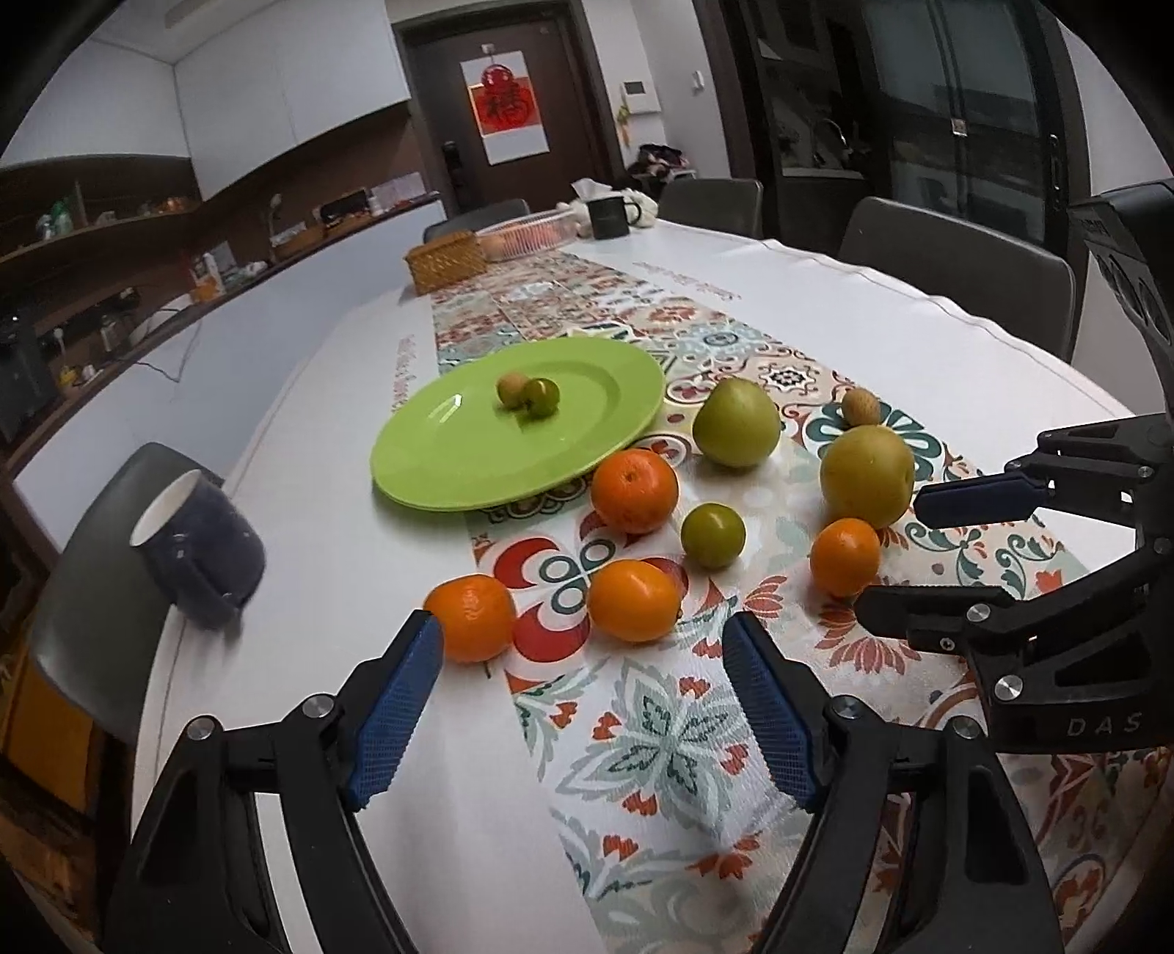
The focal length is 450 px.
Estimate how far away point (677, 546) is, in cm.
21.5
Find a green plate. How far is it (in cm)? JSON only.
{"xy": [456, 470], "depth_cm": 29.6}
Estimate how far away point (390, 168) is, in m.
1.58
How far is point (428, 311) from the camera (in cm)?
71.5
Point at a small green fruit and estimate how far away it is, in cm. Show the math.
Position in the image: (712, 536)
Edges: (688, 560), (737, 512)
Size in pixels = √((737 - 688)² + (560 - 512)²) = 69 px
Physical size ≈ 3.1 cm
Distance from the camera = focal length × physical size / size in pixels = 450 × 3.1 / 69 = 20.2 cm
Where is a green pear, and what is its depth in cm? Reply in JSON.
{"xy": [736, 423], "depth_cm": 21.7}
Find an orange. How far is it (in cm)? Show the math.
Position in the image: (633, 599)
Edges: (587, 601), (682, 601)
Size in pixels = 682 - 587 = 95 px
Physical size ≈ 3.7 cm
Distance from the camera = focal length × physical size / size in pixels = 450 × 3.7 / 95 = 17.5 cm
